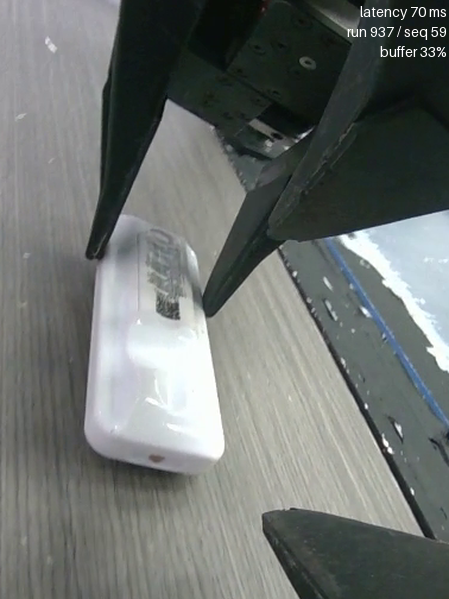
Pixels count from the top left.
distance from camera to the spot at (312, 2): 156mm
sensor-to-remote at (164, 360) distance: 187mm
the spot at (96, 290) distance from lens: 207mm
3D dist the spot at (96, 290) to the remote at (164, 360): 44mm
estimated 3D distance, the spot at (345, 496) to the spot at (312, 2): 181mm
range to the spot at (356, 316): 355mm
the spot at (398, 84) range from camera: 72mm
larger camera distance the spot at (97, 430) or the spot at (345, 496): The spot at (345, 496)
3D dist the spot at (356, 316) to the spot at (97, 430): 238mm
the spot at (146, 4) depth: 153mm
